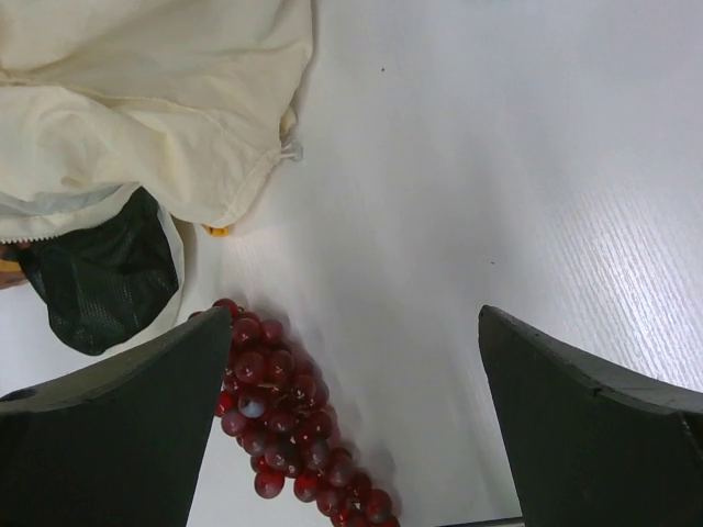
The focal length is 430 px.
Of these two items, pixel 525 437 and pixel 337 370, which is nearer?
pixel 525 437

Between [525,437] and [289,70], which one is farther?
[289,70]

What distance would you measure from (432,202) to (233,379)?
184mm

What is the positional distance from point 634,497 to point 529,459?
0.038 meters

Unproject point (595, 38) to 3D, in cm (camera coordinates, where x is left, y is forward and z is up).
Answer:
(-14.6, 26.1, 13.7)

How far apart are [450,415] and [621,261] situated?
146 millimetres

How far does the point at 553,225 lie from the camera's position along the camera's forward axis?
0.883 feet

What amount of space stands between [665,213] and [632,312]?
0.197 feet

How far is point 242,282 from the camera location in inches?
14.23

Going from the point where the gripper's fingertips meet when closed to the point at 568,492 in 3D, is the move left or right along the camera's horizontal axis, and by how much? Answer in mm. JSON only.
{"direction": "right", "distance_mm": 44}

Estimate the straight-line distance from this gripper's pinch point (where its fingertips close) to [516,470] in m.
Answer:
0.068

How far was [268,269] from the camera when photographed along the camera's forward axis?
35.1cm

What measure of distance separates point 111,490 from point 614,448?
8.9 cm

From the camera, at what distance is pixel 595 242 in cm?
26.0

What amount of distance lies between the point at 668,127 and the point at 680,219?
2.10 inches

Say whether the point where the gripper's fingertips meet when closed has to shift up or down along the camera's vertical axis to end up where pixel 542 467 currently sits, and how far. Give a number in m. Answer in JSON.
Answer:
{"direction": "down", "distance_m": 0.030}

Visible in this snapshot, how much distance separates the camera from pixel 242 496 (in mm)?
368

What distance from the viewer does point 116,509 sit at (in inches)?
3.17

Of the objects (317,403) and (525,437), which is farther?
(317,403)

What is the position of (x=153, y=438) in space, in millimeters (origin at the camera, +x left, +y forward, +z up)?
(44, 92, -38)

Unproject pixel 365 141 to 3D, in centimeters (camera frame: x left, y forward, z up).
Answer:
(-0.7, 31.7, 9.0)

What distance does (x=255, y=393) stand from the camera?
29.0 centimetres

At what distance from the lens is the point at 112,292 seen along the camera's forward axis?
0.354 m

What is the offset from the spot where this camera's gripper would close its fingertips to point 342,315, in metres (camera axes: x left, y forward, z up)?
(0.009, 0.176, -0.022)

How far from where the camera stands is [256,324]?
0.309 meters
